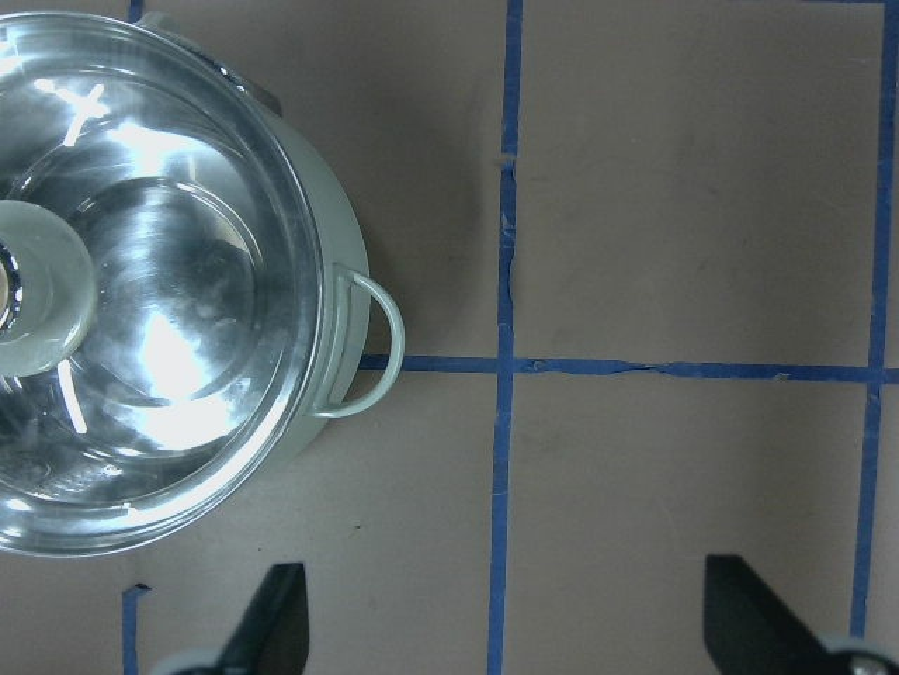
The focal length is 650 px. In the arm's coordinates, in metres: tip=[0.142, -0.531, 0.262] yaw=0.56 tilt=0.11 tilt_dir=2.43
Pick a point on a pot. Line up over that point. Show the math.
Pot: at (335, 369)
Spot straight below the gripper: (486, 431)
Error right in the picture ≈ -0.076 m
Error up in the picture ≈ 0.046 m
Picture right, in the arm's axes = (cos(yaw), sin(yaw)) = (cos(0.56), sin(0.56)) = (0.847, 0.531)
Picture up, in the arm's axes = (-sin(yaw), cos(yaw)) = (-0.531, 0.847)
Move = error right * picture right + error up * picture up = -0.076 * (0.847, 0.531) + 0.046 * (-0.531, 0.847) = (-0.089, -0.001) m
New position = tip + move = (0.142, -0.531) + (-0.089, -0.001) = (0.053, -0.532) m
Length of the move = sqrt((-0.089)^2 + (-0.001)^2) = 0.089 m
Already lined up (within 0.02 m)? 0.089 >= 0.02, so no
